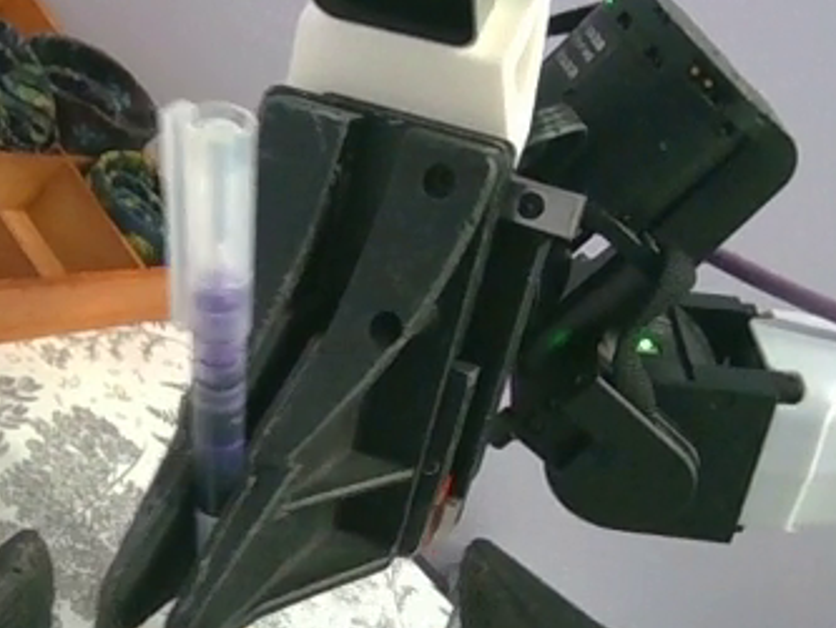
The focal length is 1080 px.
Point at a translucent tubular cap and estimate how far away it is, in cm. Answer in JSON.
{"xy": [207, 131], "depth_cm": 16.1}
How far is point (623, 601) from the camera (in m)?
0.780
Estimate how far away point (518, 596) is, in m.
0.125
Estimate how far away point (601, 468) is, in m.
0.324
